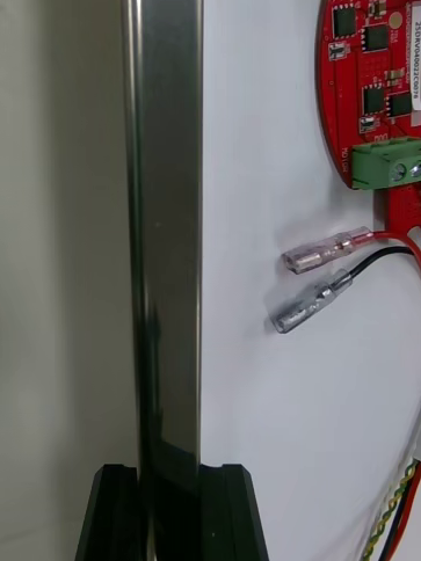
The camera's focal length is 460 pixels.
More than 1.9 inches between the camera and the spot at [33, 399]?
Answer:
yes
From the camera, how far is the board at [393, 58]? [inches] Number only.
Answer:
4.8
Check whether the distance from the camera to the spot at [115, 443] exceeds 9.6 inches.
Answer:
no
